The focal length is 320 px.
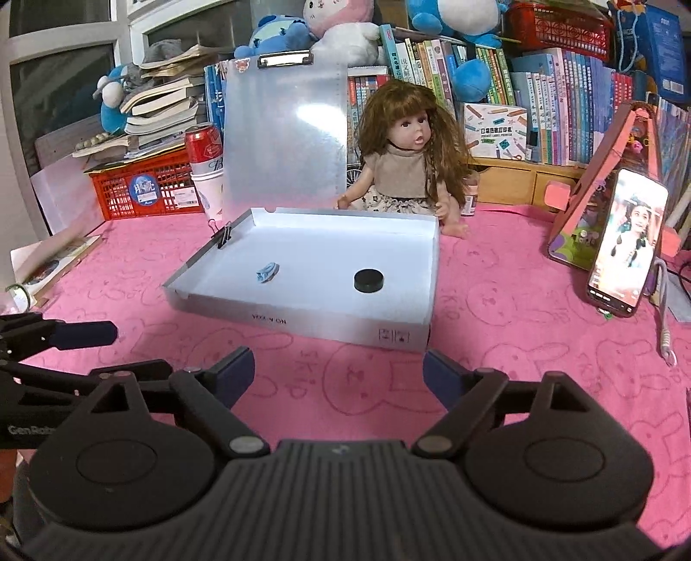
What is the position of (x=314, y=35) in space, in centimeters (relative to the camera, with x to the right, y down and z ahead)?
(-5.8, -49.8, 53.2)

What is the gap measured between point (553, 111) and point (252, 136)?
54.3cm

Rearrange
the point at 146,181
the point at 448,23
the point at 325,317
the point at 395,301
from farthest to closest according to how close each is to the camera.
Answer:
the point at 146,181 > the point at 448,23 > the point at 395,301 > the point at 325,317

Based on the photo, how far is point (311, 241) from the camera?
0.461 m

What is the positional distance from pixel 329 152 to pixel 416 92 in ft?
0.590

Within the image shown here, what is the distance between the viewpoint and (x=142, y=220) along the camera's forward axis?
642 millimetres

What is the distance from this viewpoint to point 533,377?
0.241 metres

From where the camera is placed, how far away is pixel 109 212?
679 millimetres

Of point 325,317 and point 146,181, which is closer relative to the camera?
point 325,317

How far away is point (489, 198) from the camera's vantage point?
1.738ft

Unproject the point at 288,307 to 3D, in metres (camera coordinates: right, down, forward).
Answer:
(-0.050, 0.030, 0.293)

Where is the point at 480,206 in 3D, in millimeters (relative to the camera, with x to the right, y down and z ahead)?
(247, -123, 531)

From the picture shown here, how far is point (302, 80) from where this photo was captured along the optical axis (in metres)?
0.487

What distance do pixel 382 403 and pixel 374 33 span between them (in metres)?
0.596

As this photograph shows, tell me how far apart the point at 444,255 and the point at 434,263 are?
73mm

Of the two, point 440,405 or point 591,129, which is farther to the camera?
point 591,129

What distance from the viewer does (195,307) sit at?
1.101 ft

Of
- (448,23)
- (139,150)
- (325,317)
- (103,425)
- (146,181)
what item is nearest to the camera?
(103,425)

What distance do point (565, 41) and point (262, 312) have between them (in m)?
0.680

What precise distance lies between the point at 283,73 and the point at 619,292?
0.607 metres

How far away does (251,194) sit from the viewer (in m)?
0.540

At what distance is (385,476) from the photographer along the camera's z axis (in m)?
0.048
